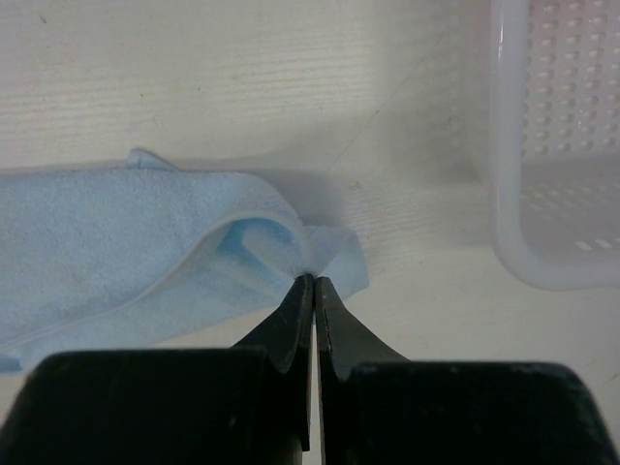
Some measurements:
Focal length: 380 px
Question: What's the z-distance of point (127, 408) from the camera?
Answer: about 1.2 in

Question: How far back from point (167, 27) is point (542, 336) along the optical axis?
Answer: about 3.4 in

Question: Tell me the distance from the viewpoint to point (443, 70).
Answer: about 9.4 in

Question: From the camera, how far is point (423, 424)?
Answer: about 1.2 in

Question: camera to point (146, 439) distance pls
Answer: about 1.2 in

